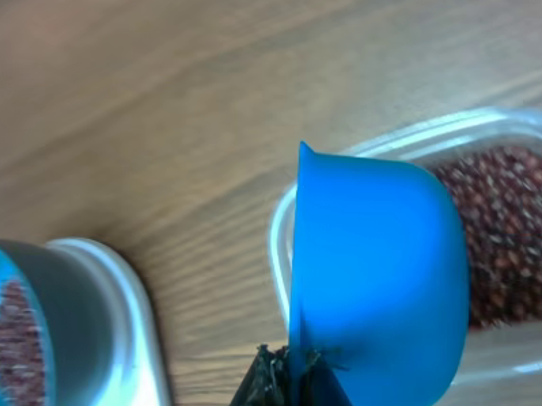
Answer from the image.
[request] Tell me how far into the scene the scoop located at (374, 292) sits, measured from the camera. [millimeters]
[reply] 101
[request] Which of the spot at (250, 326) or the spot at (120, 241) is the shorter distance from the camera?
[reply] spot at (250, 326)
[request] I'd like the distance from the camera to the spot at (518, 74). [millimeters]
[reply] 249
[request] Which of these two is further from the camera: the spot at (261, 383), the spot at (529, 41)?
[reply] spot at (529, 41)
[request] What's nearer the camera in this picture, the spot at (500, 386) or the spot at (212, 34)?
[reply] spot at (500, 386)
